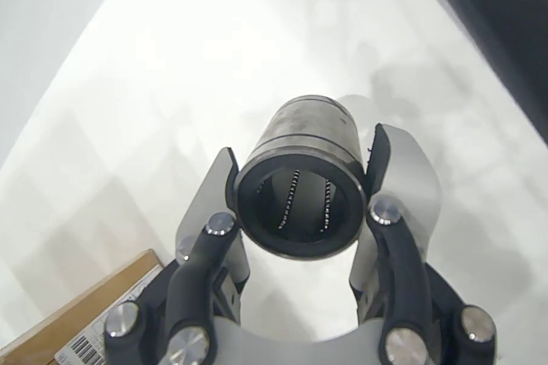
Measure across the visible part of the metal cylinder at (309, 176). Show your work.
Actual size ≈ 4.4 cm
Edge pixels: (234, 185), (363, 171)
Size in the image = √((363 − 234)² + (185 − 171)²) = 130 px
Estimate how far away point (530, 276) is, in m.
0.229
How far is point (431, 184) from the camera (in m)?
0.086
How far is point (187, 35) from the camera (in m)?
0.264
